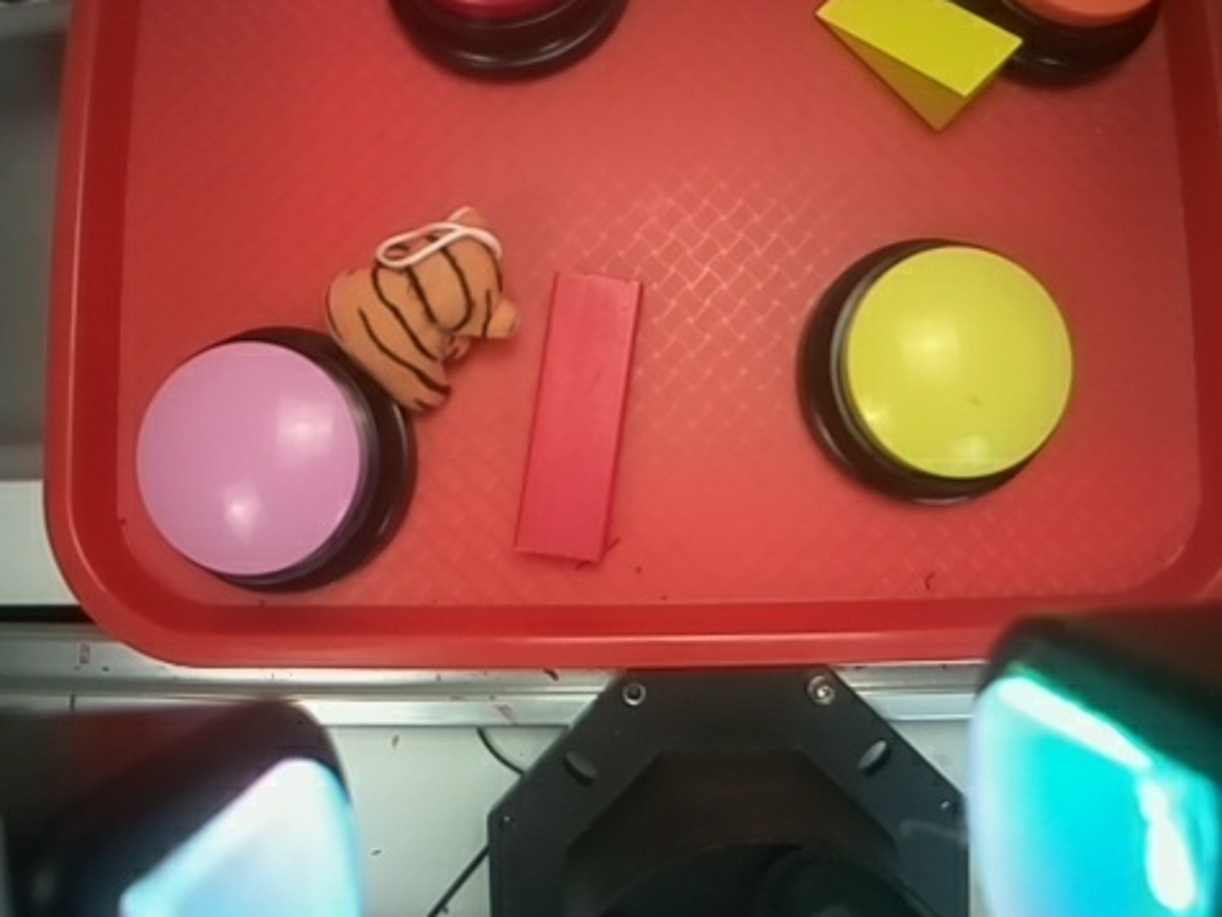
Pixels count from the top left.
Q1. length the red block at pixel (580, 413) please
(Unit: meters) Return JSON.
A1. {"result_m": 0.095}

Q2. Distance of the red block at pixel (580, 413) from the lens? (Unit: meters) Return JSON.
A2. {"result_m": 0.283}

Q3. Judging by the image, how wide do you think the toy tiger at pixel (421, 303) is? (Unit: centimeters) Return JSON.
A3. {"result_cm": 5.9}

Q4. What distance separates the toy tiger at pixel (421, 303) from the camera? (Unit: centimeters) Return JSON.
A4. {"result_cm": 27.4}

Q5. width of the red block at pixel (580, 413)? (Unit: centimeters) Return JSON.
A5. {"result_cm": 2.8}

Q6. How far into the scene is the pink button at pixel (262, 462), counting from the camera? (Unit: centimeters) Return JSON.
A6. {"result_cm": 25.9}

